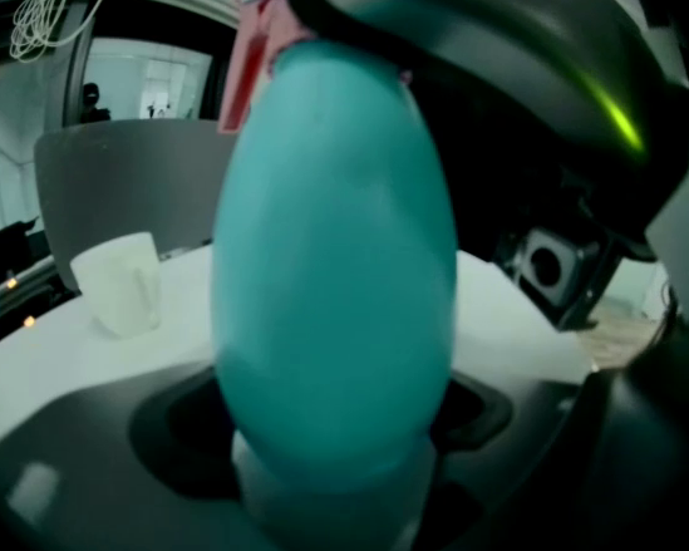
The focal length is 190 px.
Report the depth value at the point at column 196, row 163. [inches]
About 9.9 inches

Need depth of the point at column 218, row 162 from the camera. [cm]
About 28.8 centimeters

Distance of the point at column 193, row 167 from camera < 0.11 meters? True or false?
False

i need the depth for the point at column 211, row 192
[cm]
About 29.6 centimeters

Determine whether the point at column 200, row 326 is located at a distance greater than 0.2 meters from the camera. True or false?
False

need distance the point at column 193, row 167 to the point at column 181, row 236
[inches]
About 5.0 inches

